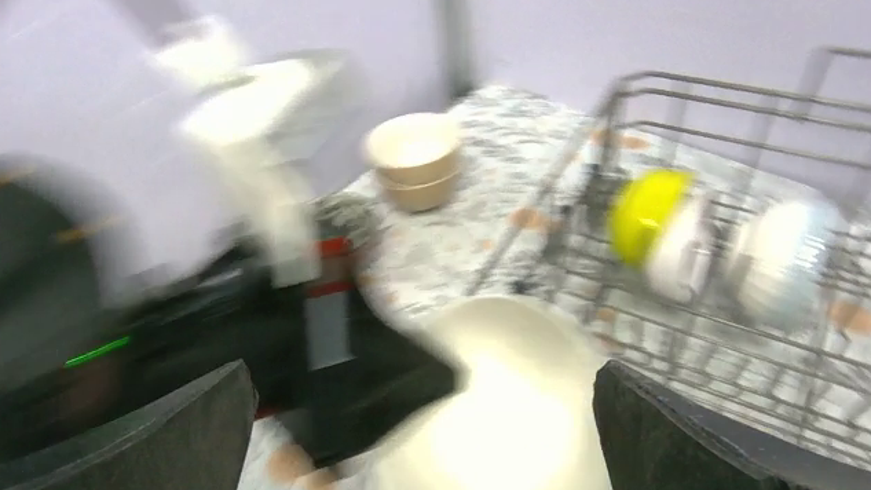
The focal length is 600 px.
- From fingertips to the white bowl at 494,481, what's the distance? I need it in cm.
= 14.8
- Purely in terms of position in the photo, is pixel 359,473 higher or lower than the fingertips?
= lower
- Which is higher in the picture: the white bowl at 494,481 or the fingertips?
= the fingertips
